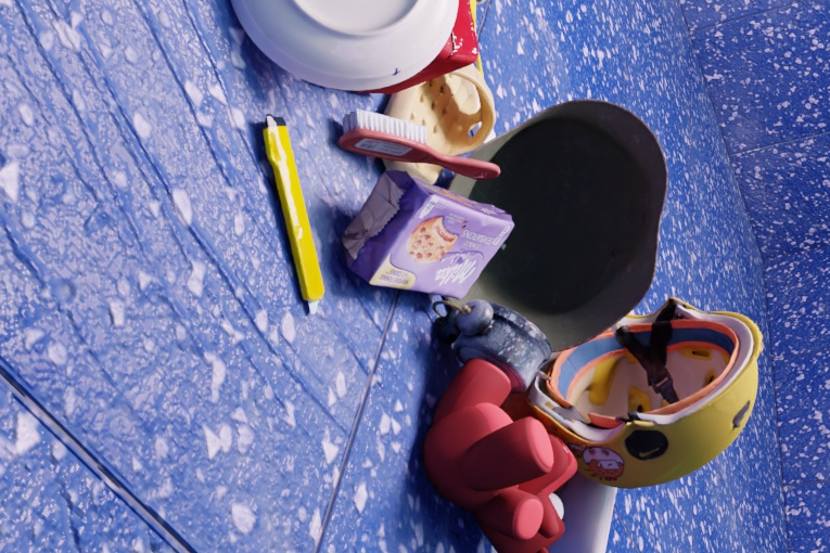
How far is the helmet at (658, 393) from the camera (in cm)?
101.1
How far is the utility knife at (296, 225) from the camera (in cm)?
75.9
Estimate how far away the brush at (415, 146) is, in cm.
90.9
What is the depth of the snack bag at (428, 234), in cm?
89.0
